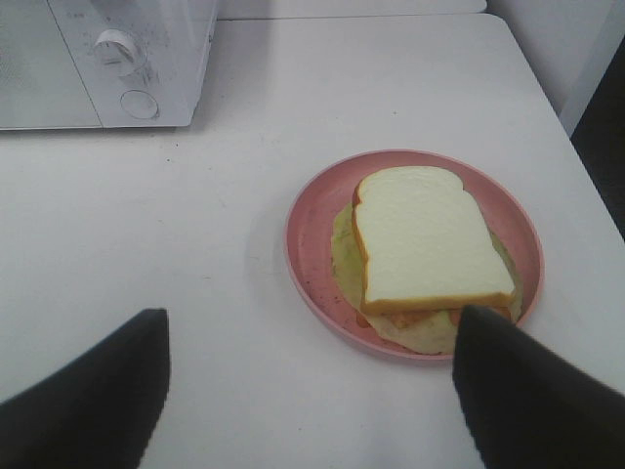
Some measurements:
tool tip to the microwave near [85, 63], in tool frame
A) 20.2 cm left, 4.2 cm down, 38.0 cm forward
B) 20.2 cm right, 4.2 cm up, 38.0 cm forward
C) 20.2 cm right, 4.2 cm down, 38.0 cm forward
D) 20.2 cm left, 4.2 cm up, 38.0 cm forward

D

pointing line of jaws within 3.2 cm of the pink plate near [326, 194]
A) Yes
B) No

B

How far left or right should I steer the arm to line up with the sandwich?
A) 8.3 cm left
B) 8.3 cm right

B

fingertips to the sandwich, forward component along the gripper's axis only?
A) 34.0 cm
B) 10.1 cm
C) 15.1 cm
D) 22.7 cm

D

remaining fingertip advance to the pink plate?
A) 7.9 cm
B) 32.9 cm
C) 20.4 cm
D) 12.7 cm

B

